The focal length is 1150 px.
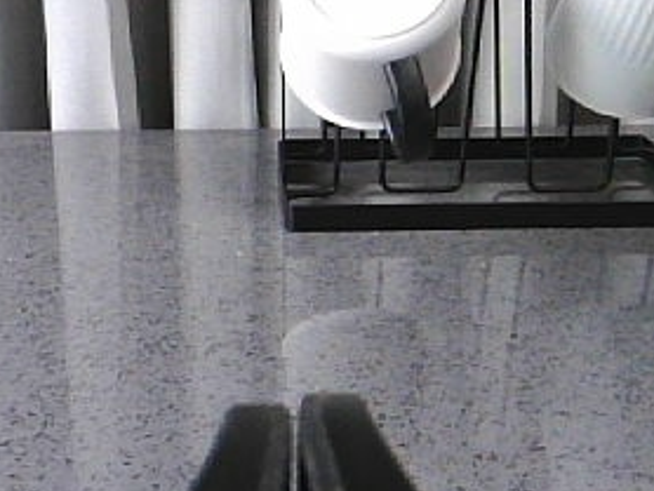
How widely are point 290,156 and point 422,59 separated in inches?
6.93

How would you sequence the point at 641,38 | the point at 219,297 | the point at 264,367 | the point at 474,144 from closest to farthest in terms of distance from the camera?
the point at 264,367 < the point at 219,297 < the point at 641,38 < the point at 474,144

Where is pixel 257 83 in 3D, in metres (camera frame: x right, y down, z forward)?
(-0.046, -0.108, 0.759)

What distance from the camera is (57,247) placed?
1.814ft

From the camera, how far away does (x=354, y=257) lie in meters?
0.54

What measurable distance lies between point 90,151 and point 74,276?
203 millimetres

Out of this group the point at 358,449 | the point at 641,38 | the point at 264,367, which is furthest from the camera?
the point at 641,38

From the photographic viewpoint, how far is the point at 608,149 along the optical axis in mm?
636

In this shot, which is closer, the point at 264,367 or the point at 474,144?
the point at 264,367

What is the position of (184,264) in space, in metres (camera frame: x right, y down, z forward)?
(-0.066, 0.009, 0.534)

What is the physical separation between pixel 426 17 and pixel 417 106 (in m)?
0.04

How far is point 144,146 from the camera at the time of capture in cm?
71.7

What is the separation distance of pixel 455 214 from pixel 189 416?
224 millimetres

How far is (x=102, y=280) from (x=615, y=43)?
0.27 meters

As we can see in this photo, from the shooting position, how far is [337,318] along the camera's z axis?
18.77 inches

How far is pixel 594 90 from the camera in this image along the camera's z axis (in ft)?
1.90

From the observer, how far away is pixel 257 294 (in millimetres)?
499

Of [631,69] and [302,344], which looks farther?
[631,69]

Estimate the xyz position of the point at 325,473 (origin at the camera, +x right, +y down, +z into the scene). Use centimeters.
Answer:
(0.0, 1.9, 9.8)

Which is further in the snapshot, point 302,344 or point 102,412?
point 302,344

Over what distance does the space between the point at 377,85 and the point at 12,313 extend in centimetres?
19.1

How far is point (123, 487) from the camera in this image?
14.13 inches

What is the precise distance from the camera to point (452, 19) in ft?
1.67
